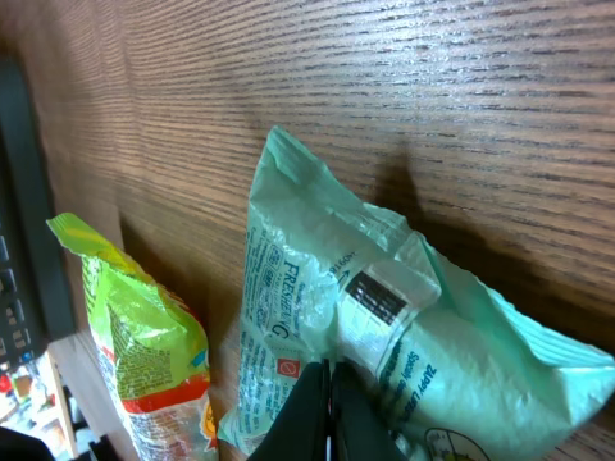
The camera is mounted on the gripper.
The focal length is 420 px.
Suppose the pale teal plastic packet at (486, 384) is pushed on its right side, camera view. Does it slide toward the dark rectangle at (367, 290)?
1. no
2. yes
2
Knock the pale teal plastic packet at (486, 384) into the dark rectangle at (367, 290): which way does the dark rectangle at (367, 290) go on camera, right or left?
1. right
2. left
2
